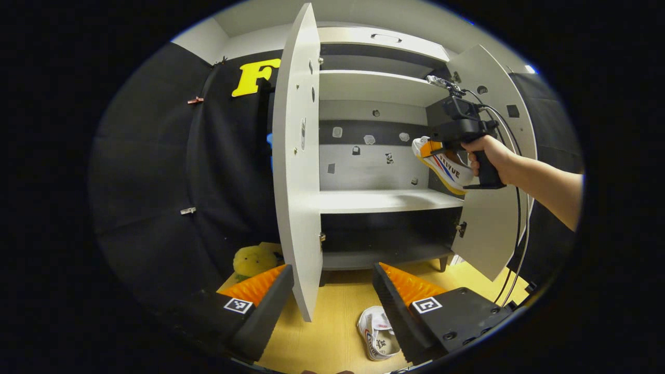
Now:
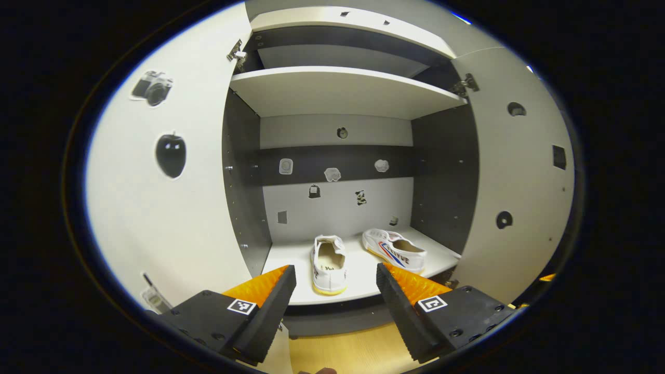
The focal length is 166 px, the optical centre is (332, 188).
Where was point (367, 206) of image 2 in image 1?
[394, 165]
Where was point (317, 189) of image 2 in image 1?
[358, 149]
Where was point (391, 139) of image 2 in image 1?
[411, 119]
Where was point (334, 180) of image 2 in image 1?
[370, 143]
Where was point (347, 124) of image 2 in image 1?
[379, 108]
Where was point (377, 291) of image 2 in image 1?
[401, 205]
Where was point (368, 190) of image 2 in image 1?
[394, 153]
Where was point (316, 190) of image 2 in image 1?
[357, 149]
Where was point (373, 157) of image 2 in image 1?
[398, 130]
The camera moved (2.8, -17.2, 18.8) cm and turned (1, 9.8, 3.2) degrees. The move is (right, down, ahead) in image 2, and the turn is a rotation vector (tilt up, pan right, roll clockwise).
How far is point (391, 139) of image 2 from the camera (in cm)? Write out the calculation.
Same point in image 1: (411, 119)
Lens distortion: too large to triangulate
Estimated depth ≈ 48.8 cm
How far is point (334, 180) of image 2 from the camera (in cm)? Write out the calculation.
Same point in image 1: (370, 143)
Lens distortion: too large to triangulate
Estimated depth ≈ 47.2 cm
